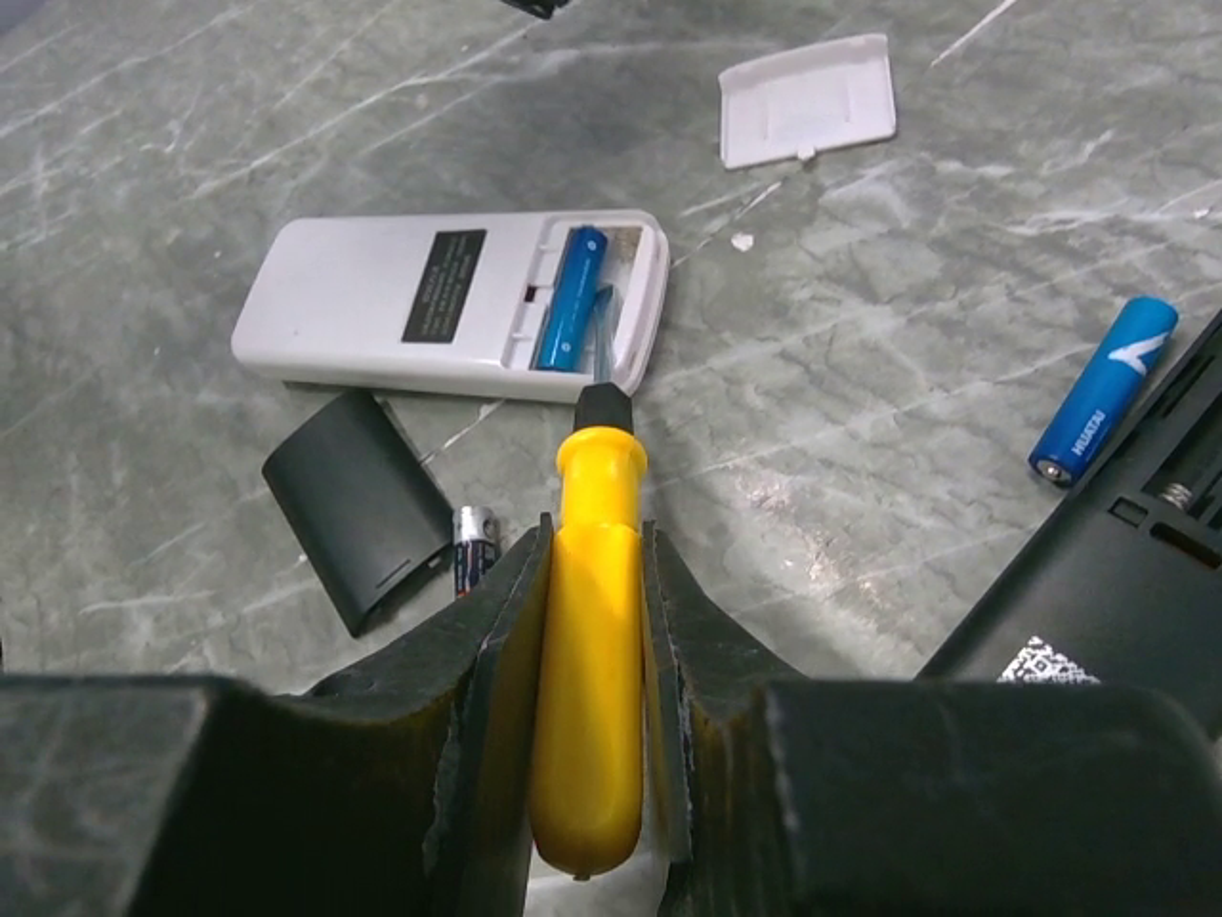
Excluding the object nearer the left edge of the view, which one remains, the blue battery at (1100, 396) or the screwdriver at (587, 717)? the blue battery
If the aim is to nudge the blue battery at (1100, 396) so it ends up nearer the screwdriver at (587, 717), should the gripper contact the blue battery at (1100, 396) on its right or left side from the camera's perspective? right
